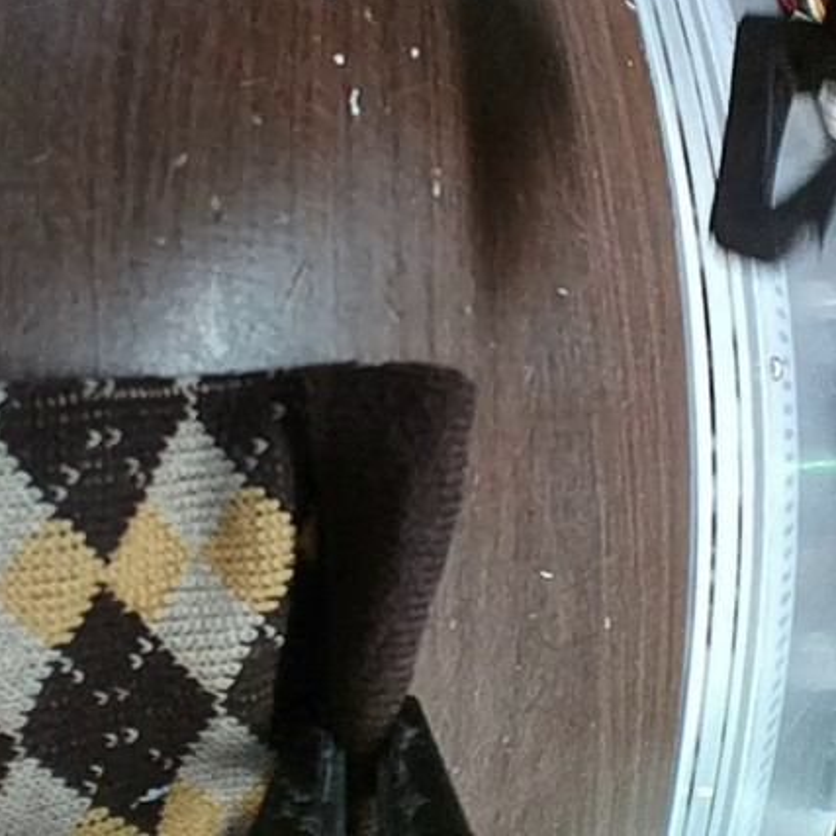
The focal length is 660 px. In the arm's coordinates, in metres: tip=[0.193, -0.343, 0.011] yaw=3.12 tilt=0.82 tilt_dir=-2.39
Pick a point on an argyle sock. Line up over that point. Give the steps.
Argyle sock: at (4, 582)
Spot straight below the gripper: (329, 712)
Offset right in the picture ≈ -0.052 m
Offset up in the picture ≈ 0.027 m
Picture right, in the arm's axes = (cos(yaw), sin(yaw)) = (cos(3.12), sin(3.12)) = (-1.000, 0.022)
Picture up, in the arm's axes = (-sin(yaw), cos(yaw)) = (-0.022, -1.000)
Move = offset right * picture right + offset up * picture up = -0.052 * (-1.000, 0.022) + 0.027 * (-0.022, -1.000) = (0.051, -0.028) m
Goal = tip + move = (0.193, -0.343) + (0.051, -0.028) = (0.244, -0.371) m
Length of the move = sqrt(0.051^2 + (-0.028)^2) = 0.058 m
Already lined up (within 0.02 m)? 0.058 >= 0.02, so no
